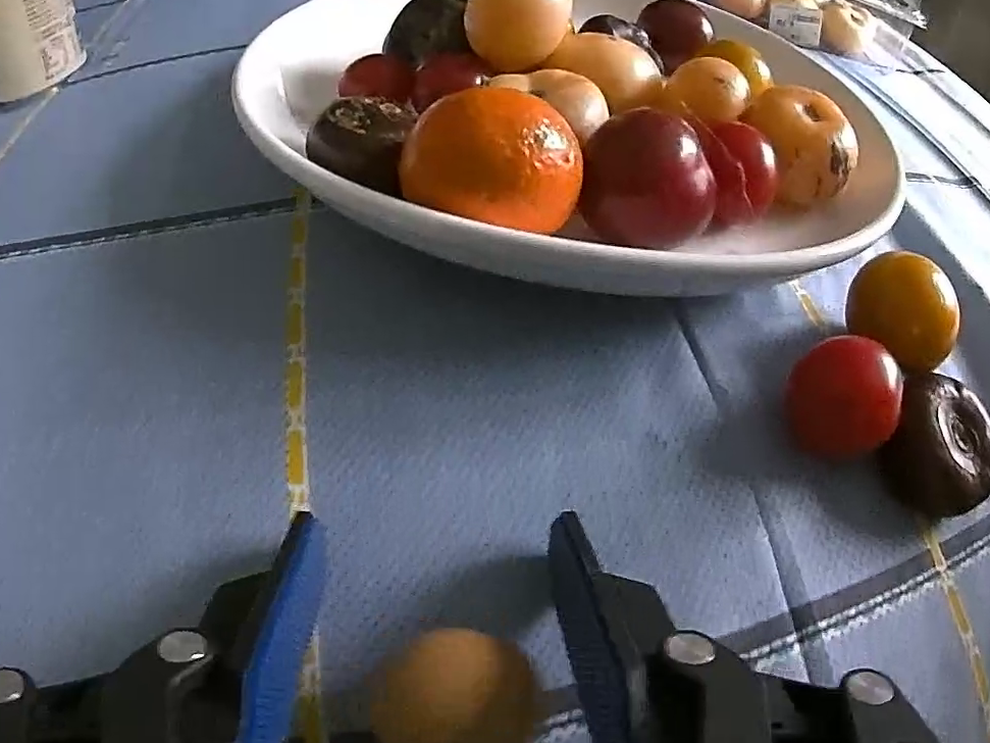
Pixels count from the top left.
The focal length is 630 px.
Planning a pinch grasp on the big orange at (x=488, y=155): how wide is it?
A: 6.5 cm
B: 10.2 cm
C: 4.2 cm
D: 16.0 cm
C
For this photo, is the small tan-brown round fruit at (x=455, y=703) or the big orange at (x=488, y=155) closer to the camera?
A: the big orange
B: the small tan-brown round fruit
B
